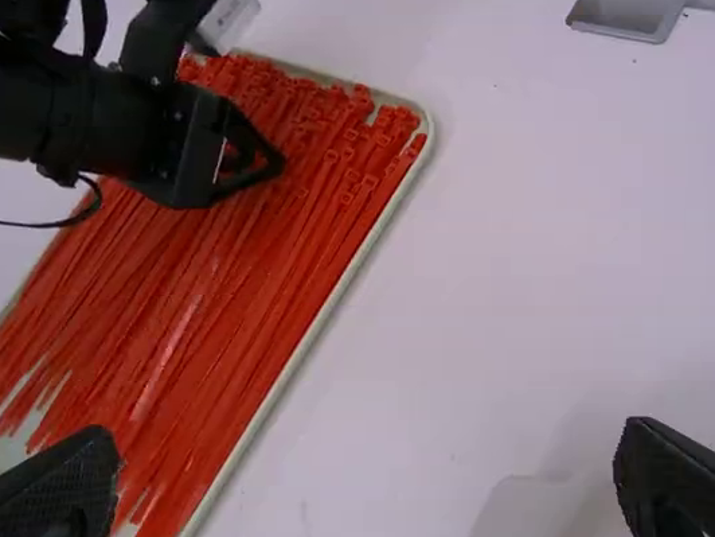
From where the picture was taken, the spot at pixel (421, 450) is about 0.283 metres away.
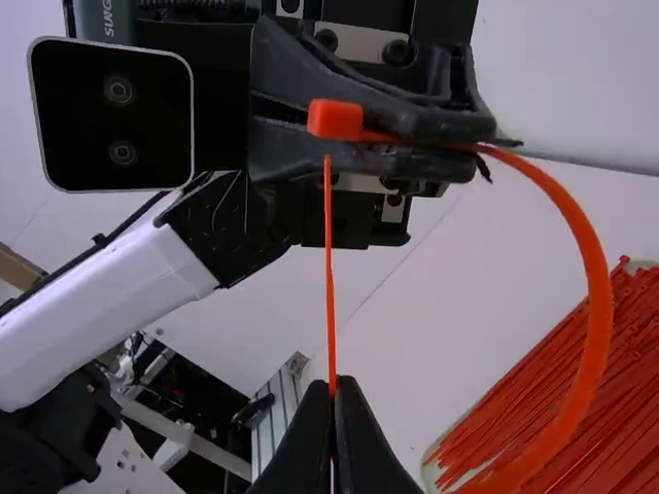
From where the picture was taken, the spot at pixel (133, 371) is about 1.654 metres away.
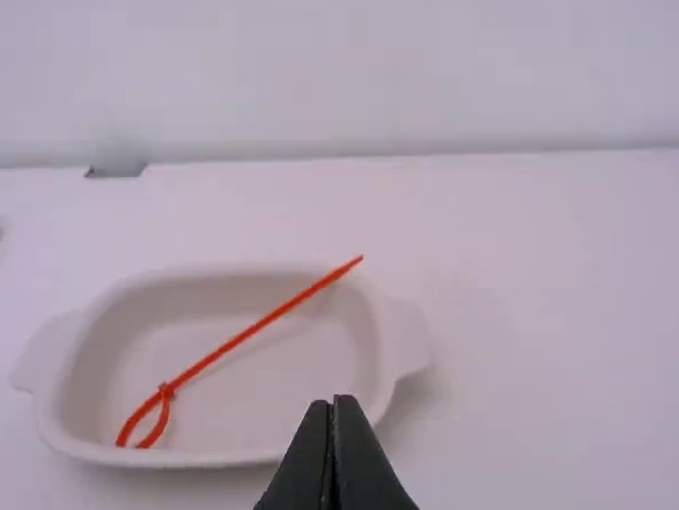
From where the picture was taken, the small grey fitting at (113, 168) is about 0.549 metres away.
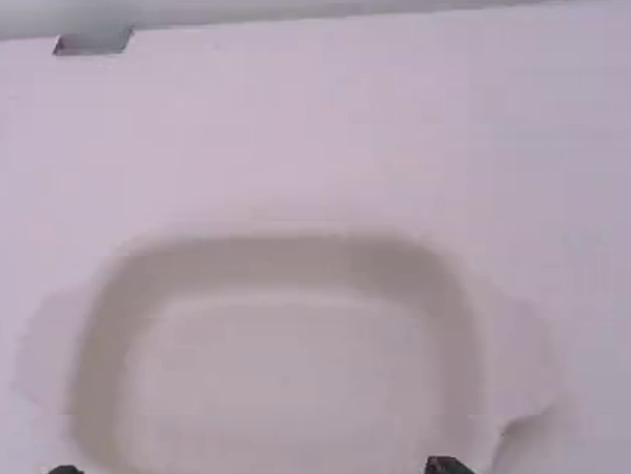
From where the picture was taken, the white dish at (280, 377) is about 0.294 metres away.
